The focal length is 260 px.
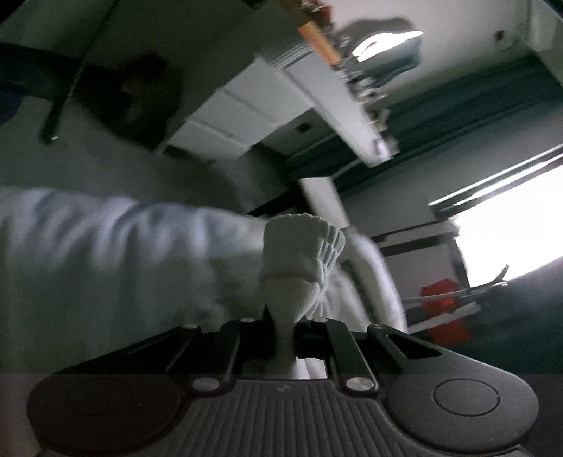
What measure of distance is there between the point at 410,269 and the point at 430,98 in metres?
1.254

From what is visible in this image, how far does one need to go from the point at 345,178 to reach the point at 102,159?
60.27 inches

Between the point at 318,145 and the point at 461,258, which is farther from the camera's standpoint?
the point at 318,145

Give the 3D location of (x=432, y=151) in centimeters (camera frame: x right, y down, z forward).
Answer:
(102.0, -64.1, 153.1)

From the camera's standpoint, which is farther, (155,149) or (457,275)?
(457,275)

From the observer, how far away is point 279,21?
0.689 m

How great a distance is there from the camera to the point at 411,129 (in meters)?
1.592

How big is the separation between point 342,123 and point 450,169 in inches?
36.89

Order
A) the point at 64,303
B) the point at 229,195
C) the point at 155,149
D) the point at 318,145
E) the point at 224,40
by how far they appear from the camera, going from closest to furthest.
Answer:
1. the point at 64,303
2. the point at 224,40
3. the point at 155,149
4. the point at 229,195
5. the point at 318,145

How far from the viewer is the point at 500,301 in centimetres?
119.7

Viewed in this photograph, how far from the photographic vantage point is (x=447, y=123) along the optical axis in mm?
1444

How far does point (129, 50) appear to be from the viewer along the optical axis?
2.506ft

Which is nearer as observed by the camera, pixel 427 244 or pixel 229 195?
pixel 427 244

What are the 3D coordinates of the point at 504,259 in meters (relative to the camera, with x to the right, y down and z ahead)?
(1.510, 0.105, 1.342)

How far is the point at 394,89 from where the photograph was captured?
1471 mm

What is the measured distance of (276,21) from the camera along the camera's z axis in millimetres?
694

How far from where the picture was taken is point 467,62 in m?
1.178

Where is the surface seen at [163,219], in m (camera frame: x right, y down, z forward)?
(-0.113, -0.023, 0.227)

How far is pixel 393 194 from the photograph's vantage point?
1748mm

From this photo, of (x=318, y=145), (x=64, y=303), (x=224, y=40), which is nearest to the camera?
(x=64, y=303)

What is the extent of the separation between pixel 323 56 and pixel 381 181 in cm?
115.4

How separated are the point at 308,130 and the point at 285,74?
3.280ft

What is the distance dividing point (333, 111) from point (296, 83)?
27.2 centimetres
